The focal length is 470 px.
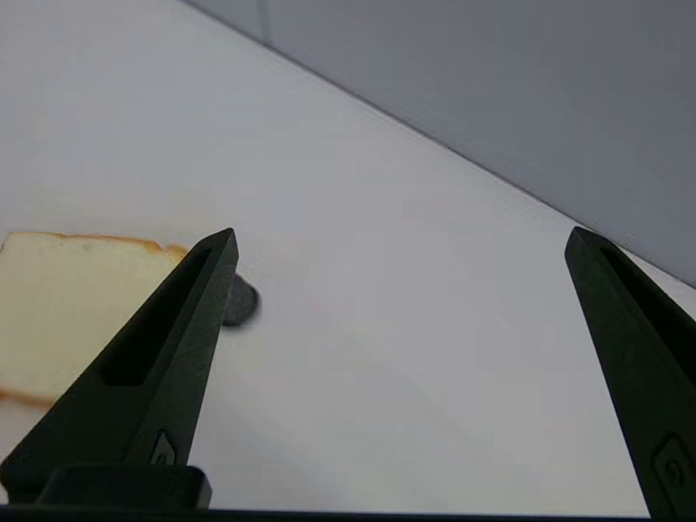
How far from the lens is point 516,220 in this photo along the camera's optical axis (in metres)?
0.333

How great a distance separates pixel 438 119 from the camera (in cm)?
36.9

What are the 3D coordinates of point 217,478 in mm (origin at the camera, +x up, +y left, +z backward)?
(-109, 65, -233)

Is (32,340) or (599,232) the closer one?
(32,340)

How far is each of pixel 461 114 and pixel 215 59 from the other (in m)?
0.274

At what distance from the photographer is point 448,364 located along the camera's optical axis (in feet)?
0.876

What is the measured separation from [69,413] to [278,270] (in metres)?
0.238

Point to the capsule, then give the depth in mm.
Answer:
[244,301], 296 mm

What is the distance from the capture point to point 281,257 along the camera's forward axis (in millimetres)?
319

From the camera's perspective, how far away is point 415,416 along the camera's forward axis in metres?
0.250

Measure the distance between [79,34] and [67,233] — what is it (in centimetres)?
30.6

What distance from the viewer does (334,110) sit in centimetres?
42.0

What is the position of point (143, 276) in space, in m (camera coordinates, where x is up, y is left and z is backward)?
(-0.009, 0.124, -0.284)

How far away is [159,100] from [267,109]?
0.338 feet

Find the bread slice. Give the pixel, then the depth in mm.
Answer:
(59, 312), 272 mm

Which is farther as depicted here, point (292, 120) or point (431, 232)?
point (292, 120)

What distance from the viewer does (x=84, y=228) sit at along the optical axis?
33.8cm

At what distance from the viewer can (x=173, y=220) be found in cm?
34.1

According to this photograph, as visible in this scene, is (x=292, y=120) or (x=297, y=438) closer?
(x=297, y=438)
